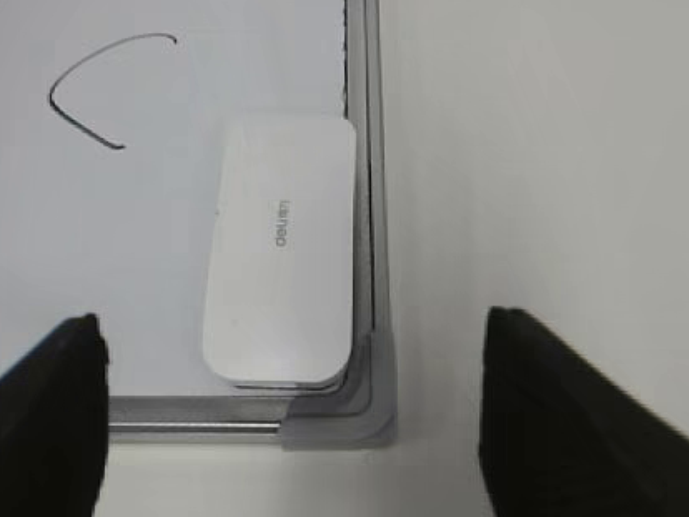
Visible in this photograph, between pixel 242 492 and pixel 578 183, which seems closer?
pixel 242 492

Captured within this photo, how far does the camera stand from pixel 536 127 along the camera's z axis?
16.37 inches

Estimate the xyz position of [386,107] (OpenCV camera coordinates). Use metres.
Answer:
(0.022, -0.079, 0.425)

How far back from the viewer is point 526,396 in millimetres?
102

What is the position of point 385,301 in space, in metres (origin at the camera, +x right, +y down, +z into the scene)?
(0.018, 0.019, 0.366)

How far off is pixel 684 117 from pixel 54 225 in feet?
1.037

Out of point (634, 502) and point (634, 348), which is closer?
point (634, 502)

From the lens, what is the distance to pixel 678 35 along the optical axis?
0.440 meters

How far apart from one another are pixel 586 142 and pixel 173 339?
22.2 centimetres

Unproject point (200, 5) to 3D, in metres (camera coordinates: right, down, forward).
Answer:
(-0.083, -0.146, 0.460)

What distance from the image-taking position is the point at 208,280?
35.1cm

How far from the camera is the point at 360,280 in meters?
0.365

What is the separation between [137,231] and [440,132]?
0.160 m

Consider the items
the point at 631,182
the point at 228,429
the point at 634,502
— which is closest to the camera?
the point at 634,502

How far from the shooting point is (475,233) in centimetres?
38.8

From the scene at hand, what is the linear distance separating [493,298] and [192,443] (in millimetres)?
146

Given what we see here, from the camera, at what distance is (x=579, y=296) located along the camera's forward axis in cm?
37.1

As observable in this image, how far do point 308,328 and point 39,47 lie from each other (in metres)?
0.246

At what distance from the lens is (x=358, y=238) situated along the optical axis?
0.373 metres

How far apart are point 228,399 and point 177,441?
0.027 metres

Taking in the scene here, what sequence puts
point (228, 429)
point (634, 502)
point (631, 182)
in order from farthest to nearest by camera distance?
point (631, 182) > point (228, 429) > point (634, 502)

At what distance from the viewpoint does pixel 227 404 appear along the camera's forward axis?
34.2 cm
